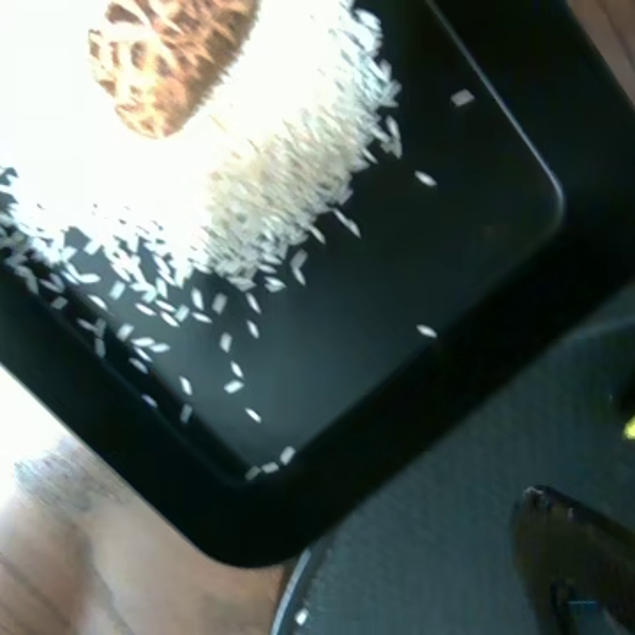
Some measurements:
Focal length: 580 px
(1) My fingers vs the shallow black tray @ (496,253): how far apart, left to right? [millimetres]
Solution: 94 millimetres right
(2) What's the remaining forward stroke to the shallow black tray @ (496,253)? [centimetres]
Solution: ~13.0 centimetres
